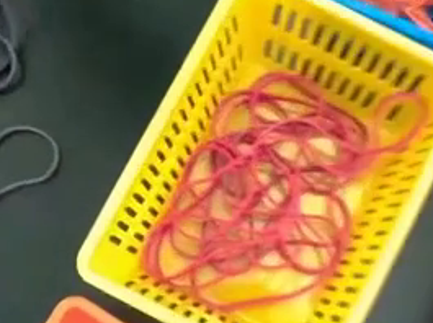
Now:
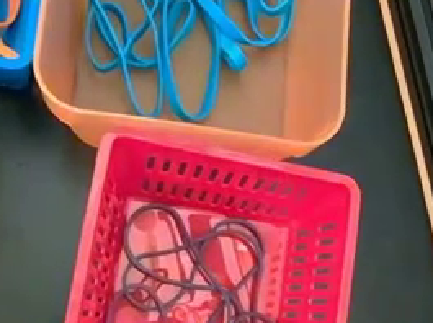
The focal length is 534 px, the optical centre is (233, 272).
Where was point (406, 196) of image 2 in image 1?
out of view
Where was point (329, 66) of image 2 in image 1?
out of view
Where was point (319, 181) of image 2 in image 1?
out of view
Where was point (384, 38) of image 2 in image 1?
out of view
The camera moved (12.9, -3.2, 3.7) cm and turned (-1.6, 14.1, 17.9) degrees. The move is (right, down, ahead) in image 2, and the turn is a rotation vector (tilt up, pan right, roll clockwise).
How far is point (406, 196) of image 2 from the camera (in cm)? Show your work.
In image 1: out of view, so can't triangulate
Estimated depth ≈ 30.7 cm
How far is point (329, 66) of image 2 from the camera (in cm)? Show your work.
In image 1: out of view, so can't triangulate
Estimated depth ≈ 24.2 cm
